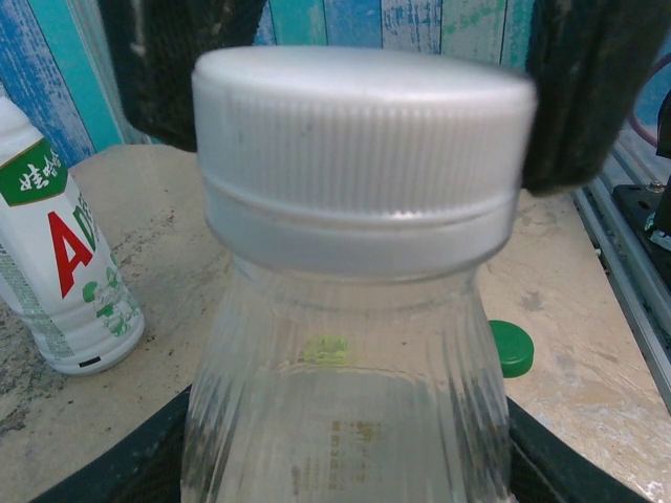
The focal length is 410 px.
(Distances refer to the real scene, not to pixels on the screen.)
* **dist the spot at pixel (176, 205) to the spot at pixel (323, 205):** 0.489 meters
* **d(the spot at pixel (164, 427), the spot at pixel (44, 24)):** 0.769 meters
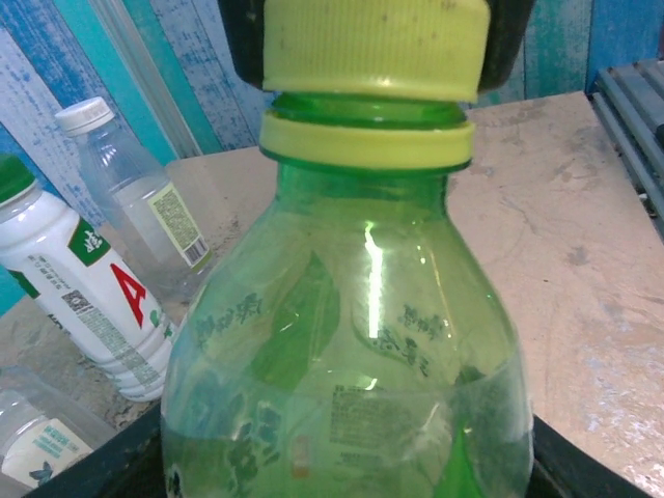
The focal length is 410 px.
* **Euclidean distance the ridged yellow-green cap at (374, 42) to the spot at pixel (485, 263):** 0.322 meters
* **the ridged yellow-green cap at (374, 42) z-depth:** 0.045 meters
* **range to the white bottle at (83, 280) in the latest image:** 0.259 meters
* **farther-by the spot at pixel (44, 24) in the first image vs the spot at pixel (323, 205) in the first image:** 0.564 meters
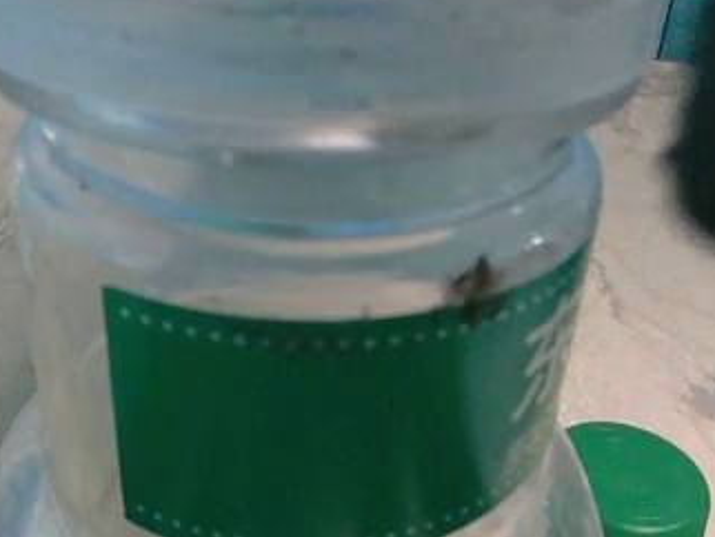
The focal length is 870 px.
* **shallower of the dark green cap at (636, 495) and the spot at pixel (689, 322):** the dark green cap at (636, 495)
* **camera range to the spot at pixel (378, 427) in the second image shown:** 0.047 meters
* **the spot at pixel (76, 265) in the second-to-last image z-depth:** 0.255 meters
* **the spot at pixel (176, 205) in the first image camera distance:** 0.490 meters
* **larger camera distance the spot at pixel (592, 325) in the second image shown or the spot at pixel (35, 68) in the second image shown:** the spot at pixel (35, 68) in the second image shown
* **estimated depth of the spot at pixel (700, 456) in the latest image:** 0.238 meters
